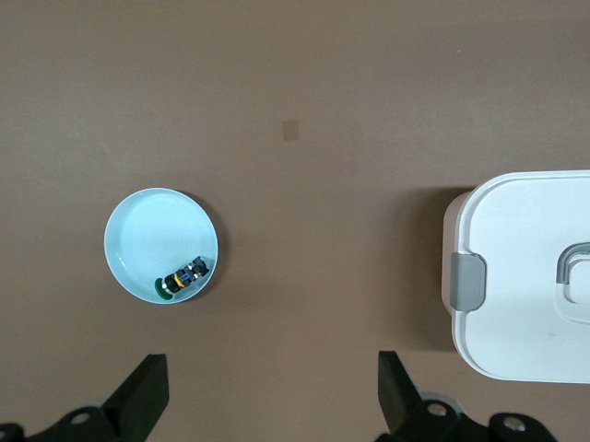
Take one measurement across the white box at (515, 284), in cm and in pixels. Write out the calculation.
Physical size ≈ 23.2 cm
Edges: (515, 172), (515, 380)
Apparent size = 380 - 172 = 208 px
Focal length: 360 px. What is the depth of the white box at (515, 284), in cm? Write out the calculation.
Depth = focal length × physical size / apparent size = 360 × 23.2 / 208 = 40.2 cm
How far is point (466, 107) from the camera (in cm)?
50.9
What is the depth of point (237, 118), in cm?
53.8
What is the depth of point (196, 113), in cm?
54.2
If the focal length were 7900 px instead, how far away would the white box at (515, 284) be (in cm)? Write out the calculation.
Depth = focal length × physical size / apparent size = 7900 × 23.2 / 208 = 881.2 cm
